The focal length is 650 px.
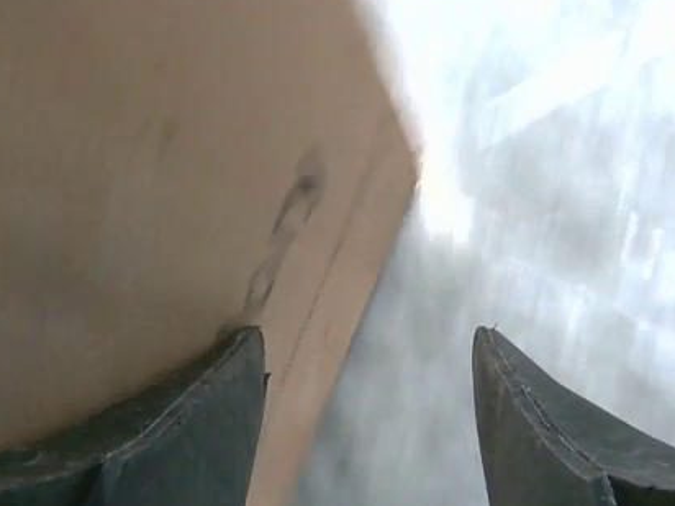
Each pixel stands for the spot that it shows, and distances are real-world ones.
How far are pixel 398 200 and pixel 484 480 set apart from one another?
11.6 cm

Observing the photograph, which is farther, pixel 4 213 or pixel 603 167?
pixel 603 167

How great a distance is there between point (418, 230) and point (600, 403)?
100 mm

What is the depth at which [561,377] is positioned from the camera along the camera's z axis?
0.249m

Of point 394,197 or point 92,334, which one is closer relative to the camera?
point 92,334

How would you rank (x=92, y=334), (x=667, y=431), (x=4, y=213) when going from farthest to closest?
(x=667, y=431) > (x=92, y=334) > (x=4, y=213)

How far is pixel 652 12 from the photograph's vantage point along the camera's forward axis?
25.9cm

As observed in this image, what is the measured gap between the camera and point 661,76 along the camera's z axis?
25.5 cm

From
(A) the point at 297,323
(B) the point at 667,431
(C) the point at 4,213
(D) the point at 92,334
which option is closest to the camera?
(C) the point at 4,213

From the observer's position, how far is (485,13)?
0.271 meters

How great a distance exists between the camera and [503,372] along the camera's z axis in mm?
111

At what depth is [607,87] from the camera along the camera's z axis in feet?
0.848

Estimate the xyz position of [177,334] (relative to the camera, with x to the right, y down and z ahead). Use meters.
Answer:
(-0.029, 0.015, 0.119)

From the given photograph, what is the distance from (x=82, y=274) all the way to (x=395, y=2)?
22.6 cm

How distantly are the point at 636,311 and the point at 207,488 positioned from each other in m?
0.199

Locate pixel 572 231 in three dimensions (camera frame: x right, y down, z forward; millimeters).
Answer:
(95, -9, 254)

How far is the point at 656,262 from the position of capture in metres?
0.247

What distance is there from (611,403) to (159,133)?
213 millimetres

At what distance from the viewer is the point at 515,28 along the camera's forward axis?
0.879 feet

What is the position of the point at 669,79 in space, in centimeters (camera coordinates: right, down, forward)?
(13.6, -7.1, 25.4)

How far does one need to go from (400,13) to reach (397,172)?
0.083m

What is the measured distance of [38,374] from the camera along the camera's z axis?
87mm
